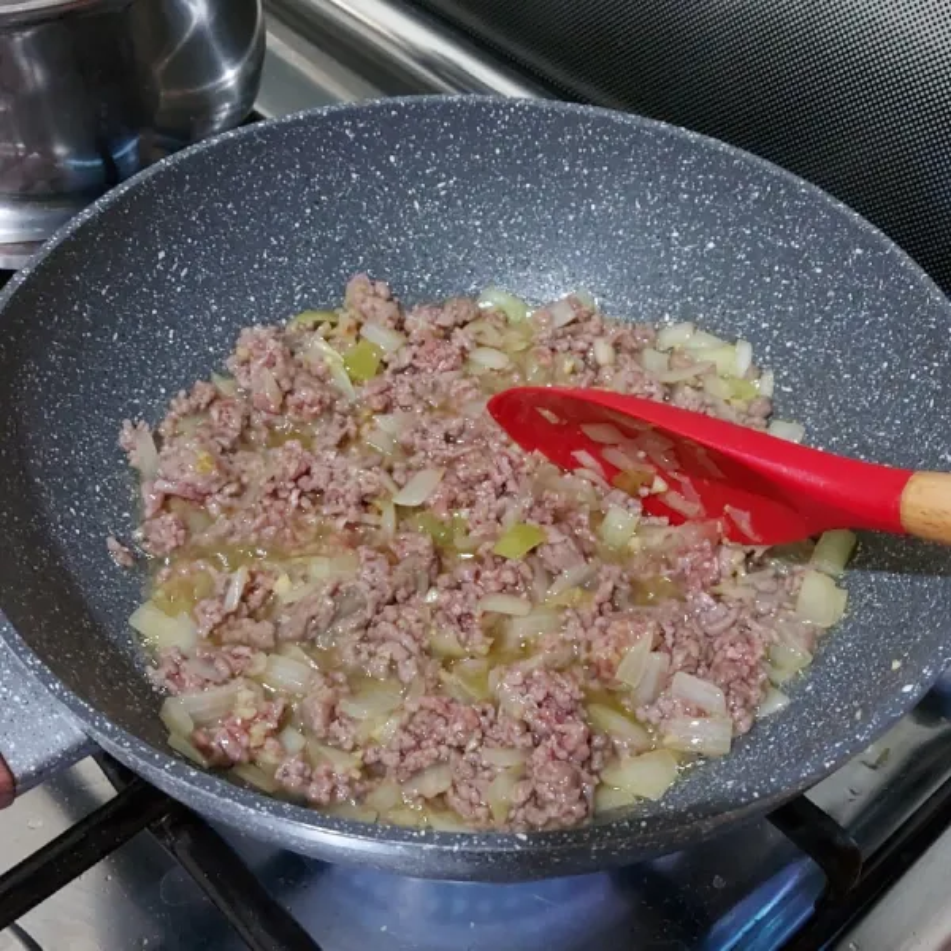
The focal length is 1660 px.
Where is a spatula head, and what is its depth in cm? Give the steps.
Position in the image: (679, 460)
Edges: (488, 403), (853, 520)
Size in pixels = √((853 - 488)² + (520 - 403)²) = 383 px
True size ≈ 10.8 cm
Depth = focal length × true size / size in pixels = 1660 × 10.8 / 383 = 46.8 cm
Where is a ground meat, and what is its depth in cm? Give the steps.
Position in the image: (436, 565)
Edges: (141, 488), (812, 645)
Size in pixels = √((812 - 141)² + (645 - 488)²) = 689 px
True size ≈ 19.6 cm
Depth = focal length × true size / size in pixels = 1660 × 19.6 / 689 = 47.2 cm
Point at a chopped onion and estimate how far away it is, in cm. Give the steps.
Position in the image: (642, 774)
Edges: (601, 779), (676, 771)
Size in pixels = √((676 - 601)² + (779 - 771)²) = 75 px
True size ≈ 2.0 cm
Depth = focal length × true size / size in pixels = 1660 × 2.0 / 75 = 44.3 cm
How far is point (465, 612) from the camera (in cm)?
46.1
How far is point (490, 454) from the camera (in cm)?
49.5
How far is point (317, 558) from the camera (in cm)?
48.0
